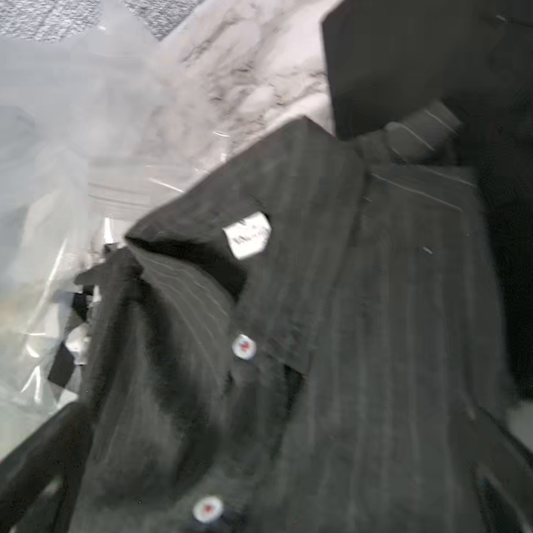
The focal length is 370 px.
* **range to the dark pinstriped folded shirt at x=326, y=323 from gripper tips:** 8.6 centimeters.
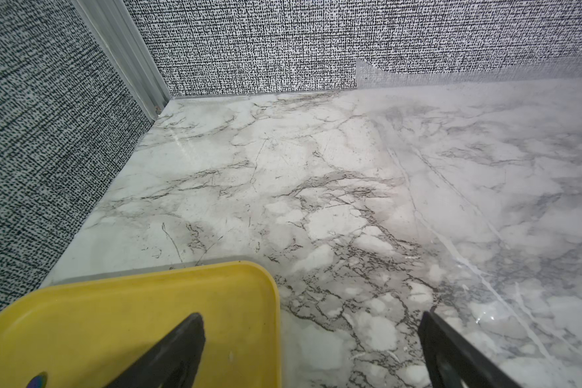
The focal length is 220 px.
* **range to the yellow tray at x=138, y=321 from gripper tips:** 15.2 centimeters.
